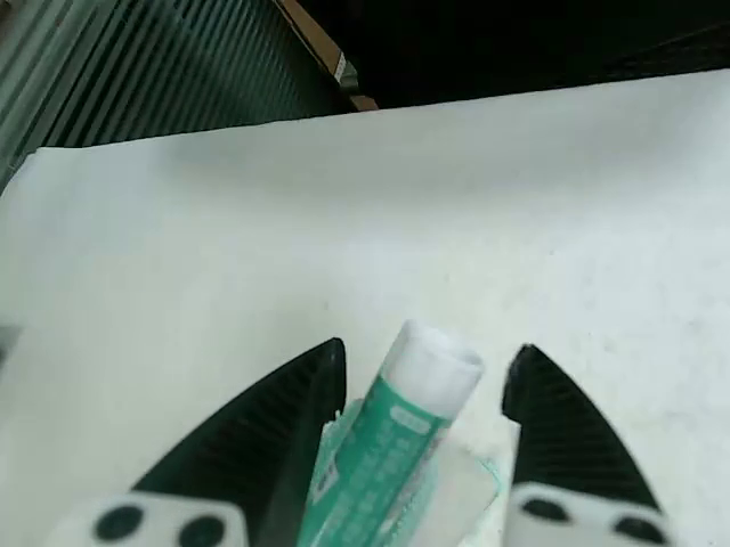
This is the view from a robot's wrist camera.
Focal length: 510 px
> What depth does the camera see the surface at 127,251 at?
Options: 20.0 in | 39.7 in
20.0 in
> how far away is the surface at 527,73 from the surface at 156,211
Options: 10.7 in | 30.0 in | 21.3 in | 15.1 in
15.1 in
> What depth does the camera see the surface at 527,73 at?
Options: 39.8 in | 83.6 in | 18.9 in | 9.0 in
18.9 in
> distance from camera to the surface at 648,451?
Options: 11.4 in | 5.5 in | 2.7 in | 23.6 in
11.4 in
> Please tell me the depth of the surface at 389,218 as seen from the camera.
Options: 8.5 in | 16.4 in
16.4 in
